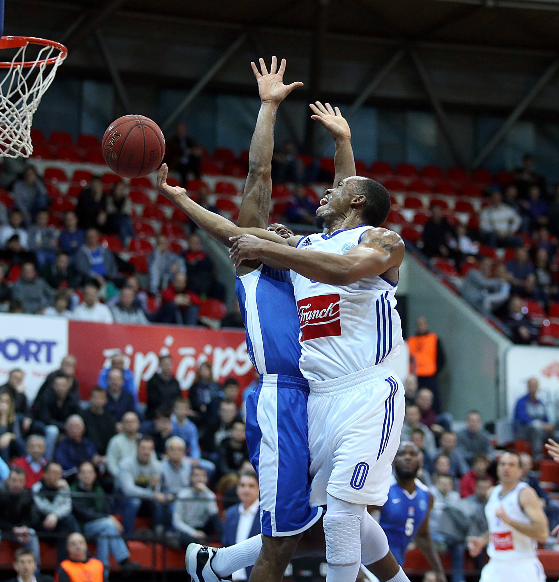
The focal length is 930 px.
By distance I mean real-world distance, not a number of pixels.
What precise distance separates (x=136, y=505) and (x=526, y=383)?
6365 mm

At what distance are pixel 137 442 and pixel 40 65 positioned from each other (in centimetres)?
444

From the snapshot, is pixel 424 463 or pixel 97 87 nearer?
pixel 424 463

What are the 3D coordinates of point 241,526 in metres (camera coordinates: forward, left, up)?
(8.55, 0.35, -2.17)

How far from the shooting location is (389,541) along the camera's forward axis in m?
7.09

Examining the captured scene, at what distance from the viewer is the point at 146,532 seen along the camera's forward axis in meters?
9.32

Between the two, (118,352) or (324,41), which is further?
(324,41)

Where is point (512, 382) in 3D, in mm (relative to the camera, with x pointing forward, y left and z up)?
(13383, -3351, -1317)

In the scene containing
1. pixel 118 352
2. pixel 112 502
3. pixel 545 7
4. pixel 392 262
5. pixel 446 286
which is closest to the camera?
pixel 392 262

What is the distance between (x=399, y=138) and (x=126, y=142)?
1749cm

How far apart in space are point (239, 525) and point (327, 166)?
12337 millimetres

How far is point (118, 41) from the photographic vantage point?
64.4 ft

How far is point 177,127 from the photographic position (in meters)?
19.3

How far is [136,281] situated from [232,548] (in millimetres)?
7989

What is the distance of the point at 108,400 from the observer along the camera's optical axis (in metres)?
10.6

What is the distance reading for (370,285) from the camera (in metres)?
4.65

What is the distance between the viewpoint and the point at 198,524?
9531mm

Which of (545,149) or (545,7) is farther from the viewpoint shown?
(545,149)

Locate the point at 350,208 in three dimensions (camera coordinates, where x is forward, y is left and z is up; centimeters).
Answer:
(488, -37, 43)

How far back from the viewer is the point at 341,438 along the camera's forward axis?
14.8 ft

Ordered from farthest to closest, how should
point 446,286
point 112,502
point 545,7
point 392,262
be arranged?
point 545,7 → point 446,286 → point 112,502 → point 392,262

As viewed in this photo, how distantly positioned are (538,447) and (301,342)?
8.74m

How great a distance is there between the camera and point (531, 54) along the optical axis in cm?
2180
